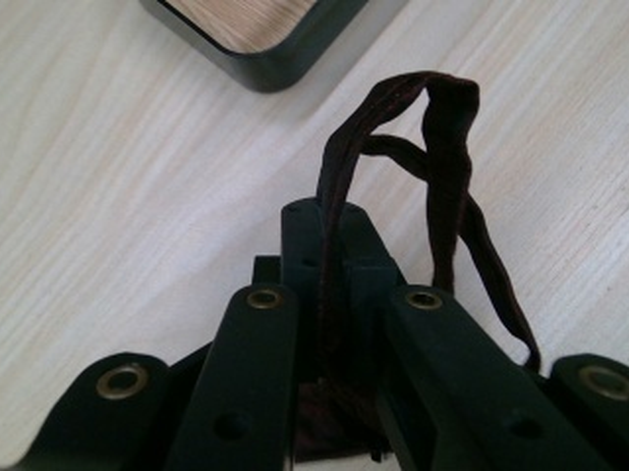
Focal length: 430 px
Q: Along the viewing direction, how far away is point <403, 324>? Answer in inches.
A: 2.8 in
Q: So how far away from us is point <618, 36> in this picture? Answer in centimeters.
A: 16.2 cm
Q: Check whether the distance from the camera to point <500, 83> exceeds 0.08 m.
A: Yes
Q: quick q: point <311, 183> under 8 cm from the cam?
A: No
